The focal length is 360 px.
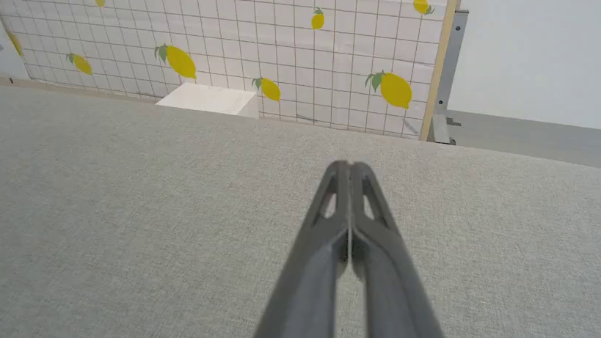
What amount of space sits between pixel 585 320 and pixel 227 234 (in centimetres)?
26.7

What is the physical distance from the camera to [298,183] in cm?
34.6

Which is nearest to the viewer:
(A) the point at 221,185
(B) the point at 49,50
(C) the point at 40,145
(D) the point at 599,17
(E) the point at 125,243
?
(E) the point at 125,243

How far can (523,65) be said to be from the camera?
93.0 centimetres

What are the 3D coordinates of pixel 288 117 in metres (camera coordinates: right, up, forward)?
(-0.031, 0.145, 1.018)

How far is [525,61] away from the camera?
3.025ft

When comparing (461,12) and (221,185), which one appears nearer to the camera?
(221,185)

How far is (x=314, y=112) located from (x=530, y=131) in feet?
2.21

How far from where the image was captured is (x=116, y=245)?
0.942 feet

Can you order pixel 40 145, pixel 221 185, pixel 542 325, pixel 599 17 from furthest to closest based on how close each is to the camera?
pixel 599 17
pixel 40 145
pixel 221 185
pixel 542 325

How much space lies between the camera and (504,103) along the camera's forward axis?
3.315 ft

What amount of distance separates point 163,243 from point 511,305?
0.26 m

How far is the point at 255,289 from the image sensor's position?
25.4 centimetres

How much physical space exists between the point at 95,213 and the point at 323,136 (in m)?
0.24

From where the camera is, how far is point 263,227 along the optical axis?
29.9cm

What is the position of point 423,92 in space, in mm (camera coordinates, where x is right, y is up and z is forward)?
(309, 190, 867)

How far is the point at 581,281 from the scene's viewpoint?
0.26 m

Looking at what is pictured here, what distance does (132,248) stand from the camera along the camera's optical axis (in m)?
0.28

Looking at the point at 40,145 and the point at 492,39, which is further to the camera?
the point at 492,39

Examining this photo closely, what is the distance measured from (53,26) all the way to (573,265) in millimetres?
1327

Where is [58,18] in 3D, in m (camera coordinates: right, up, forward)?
(-0.693, 0.432, 1.047)

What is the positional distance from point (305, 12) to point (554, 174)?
25.70 inches

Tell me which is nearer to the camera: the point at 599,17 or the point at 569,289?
the point at 569,289
